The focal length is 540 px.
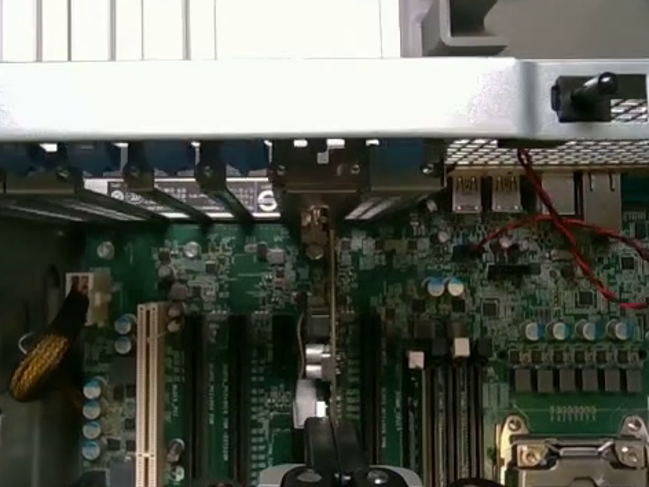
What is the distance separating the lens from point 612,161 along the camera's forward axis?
22.8 centimetres

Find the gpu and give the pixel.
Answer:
[318, 308]

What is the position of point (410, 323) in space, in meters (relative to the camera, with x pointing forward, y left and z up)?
(0.261, -0.040, -0.038)

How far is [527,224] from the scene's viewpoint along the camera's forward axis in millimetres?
265

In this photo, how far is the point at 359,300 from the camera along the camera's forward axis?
0.855 feet

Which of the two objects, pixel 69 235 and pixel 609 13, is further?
pixel 609 13

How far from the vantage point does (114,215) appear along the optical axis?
0.723 feet

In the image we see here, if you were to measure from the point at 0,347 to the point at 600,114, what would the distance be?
0.207m

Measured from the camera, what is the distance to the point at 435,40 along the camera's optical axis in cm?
25.3

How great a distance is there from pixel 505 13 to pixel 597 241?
0.412ft

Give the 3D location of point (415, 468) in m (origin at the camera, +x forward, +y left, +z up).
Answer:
(0.257, -0.042, -0.105)

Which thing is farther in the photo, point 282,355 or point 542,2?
point 542,2

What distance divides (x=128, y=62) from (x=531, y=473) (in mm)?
245

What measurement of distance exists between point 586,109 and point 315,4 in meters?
0.208

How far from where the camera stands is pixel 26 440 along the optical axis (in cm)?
21.3

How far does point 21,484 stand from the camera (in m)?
0.210

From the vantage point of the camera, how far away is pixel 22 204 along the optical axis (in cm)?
16.9
